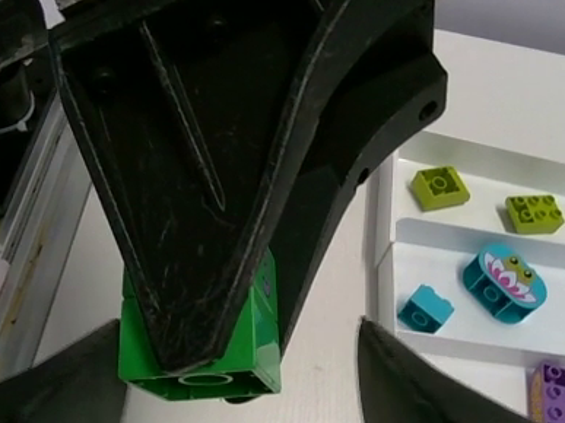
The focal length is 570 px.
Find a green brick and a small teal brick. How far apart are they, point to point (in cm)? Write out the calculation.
Green brick: pixel (535, 212), depth ≈ 52.0 cm
Small teal brick: pixel (424, 312), depth ≈ 43.4 cm
Offset across the image ≈ 15.2 cm
Depth offset = 52.0 - 43.4 = 8.6 cm
Total distance = √(offset across the image² + depth offset²) = √(15.2² + 8.6²) = 17.5 cm
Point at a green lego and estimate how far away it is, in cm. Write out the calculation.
Location: (437, 188)
Edge pixels: (413, 192), (463, 183)
Span in the image = √((463 - 413)² + (192 - 183)²) = 51 px
Actual span ≈ 4.6 cm
Distance = focal length · actual span / span in the image = 570 · 4.6 / 51 = 51.4 cm
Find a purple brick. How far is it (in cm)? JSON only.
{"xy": [554, 400], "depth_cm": 42.3}
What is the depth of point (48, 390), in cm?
9.6
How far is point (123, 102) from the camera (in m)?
0.139
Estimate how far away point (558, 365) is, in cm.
44.5
